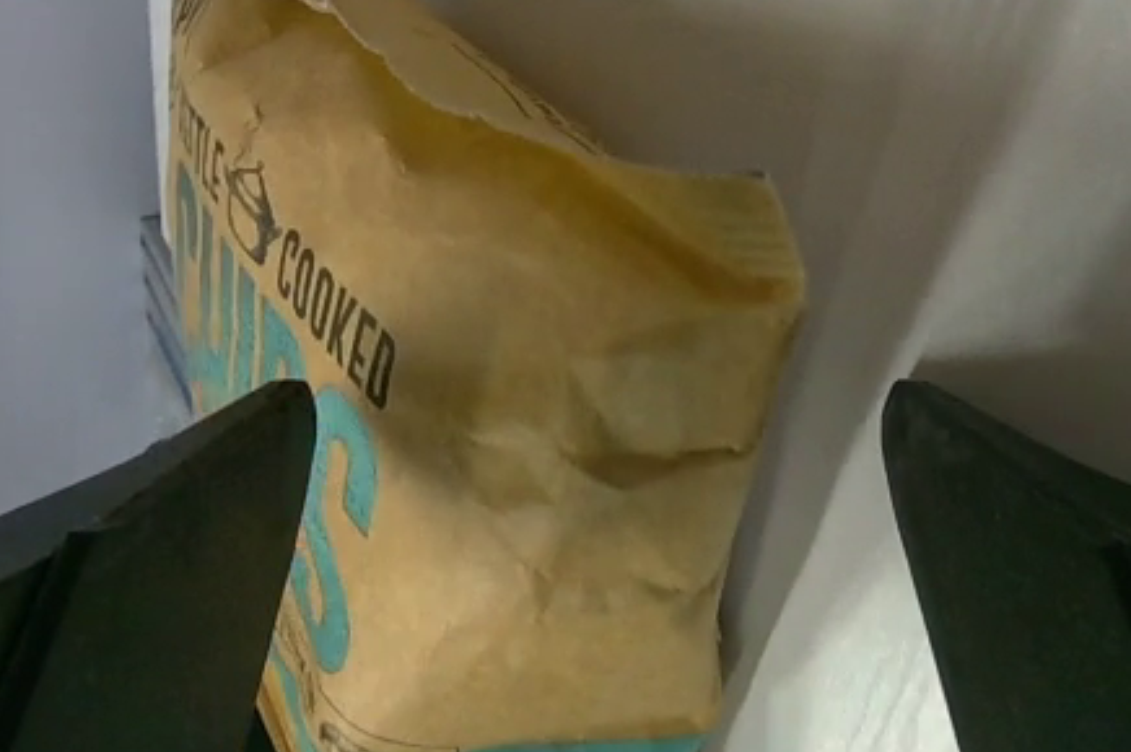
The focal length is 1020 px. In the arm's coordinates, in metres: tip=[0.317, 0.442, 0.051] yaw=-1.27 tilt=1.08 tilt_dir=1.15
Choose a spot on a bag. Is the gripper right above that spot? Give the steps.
Bag: at (535, 328)
Where the gripper would land: (594, 400)
Error right in the image ≈ 0.013 m (as if seen from straight overhead; perspective puts the point's pixel left of the landing spot)
Error up in the image ≈ 0.018 m
Image right, in the arm's axes = (cos(yaw), sin(yaw)) = (cos(-1.27), sin(-1.27)) = (0.296, -0.955)
Image up, in the arm's axes = (-sin(yaw), cos(yaw)) = (0.955, 0.296)
Move = error right × image right + error up × image up = 0.013 × (0.296, -0.955) + 0.018 × (0.955, 0.296) = (0.021, -0.007) m
Goal = tip + move = (0.317, 0.442) + (0.021, -0.007) = (0.338, 0.435) m
Distance to move = √(0.021² + (-0.007)²) = 0.022 m
Lined up (within 0.02 m)? 0.022 ≥ 0.02, so no
